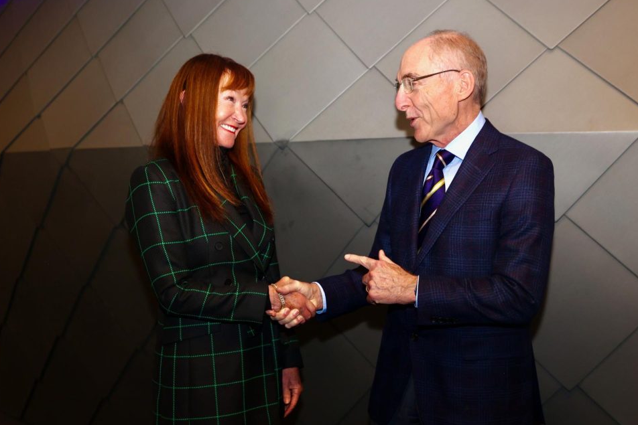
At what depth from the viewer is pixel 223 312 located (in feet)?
5.39

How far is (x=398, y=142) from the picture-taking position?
2.17 m

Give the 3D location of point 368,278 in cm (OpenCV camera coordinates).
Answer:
(14, 19, 165)

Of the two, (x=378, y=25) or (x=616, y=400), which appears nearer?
(x=616, y=400)

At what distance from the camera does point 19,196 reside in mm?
3182

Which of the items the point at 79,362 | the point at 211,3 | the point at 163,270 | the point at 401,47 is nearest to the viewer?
the point at 163,270

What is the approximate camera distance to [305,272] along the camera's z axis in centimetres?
240

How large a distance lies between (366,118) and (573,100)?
0.74 metres

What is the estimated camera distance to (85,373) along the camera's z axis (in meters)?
3.02

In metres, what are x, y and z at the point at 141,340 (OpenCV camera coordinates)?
(-0.84, 0.61, 2.78)

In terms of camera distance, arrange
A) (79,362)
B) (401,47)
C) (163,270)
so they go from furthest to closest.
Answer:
(79,362), (401,47), (163,270)

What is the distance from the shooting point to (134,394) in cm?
284

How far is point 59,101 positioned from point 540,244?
254 centimetres

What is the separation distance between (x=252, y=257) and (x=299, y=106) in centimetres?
79

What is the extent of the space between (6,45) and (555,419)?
11.3 ft

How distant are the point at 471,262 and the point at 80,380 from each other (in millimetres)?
2361

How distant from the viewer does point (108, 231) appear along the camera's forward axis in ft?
9.27

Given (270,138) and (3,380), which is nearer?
(270,138)

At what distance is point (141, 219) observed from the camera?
1.68 m

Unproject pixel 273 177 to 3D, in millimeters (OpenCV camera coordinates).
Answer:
(-190, -144, 2413)

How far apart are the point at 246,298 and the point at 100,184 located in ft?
4.84

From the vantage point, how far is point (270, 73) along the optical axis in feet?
7.89

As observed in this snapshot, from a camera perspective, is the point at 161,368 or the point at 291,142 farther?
the point at 291,142
